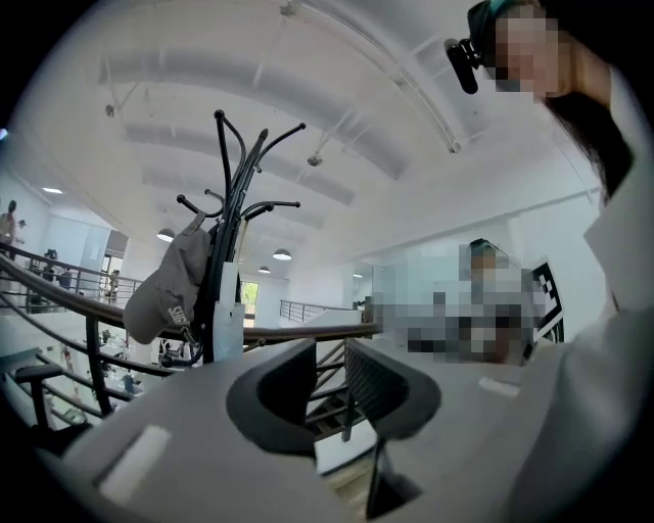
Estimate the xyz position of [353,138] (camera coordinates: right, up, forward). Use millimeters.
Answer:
(367, 1950, 1992)

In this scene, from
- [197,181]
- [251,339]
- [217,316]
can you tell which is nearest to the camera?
[217,316]

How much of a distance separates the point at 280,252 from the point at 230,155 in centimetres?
264.1

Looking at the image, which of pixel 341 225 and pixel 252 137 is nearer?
pixel 252 137

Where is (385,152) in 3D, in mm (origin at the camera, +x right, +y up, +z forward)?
(963, 1901, 2215)

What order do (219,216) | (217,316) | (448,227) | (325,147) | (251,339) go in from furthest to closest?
(325,147), (448,227), (251,339), (219,216), (217,316)

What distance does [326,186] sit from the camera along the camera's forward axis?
3.242 m

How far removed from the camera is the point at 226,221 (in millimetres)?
317

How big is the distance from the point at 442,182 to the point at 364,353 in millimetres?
2873

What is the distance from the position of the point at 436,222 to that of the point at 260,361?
2.602 metres

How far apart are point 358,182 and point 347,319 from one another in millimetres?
2785

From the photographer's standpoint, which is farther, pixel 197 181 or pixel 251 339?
pixel 197 181

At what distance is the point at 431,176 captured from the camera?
209.1 centimetres

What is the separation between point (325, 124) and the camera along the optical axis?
5.862 feet

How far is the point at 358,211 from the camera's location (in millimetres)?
3485

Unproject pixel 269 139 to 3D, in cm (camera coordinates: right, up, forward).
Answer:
(-101.2, 209.9, 208.6)

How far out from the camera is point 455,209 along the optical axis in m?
1.757

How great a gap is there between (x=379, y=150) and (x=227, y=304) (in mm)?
2975

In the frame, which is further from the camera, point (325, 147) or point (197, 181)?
point (197, 181)

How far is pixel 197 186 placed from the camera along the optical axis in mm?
2848

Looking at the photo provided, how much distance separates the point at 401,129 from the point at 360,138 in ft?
2.109

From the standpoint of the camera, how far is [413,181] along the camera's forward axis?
7.816 ft

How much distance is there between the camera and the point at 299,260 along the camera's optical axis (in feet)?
17.619
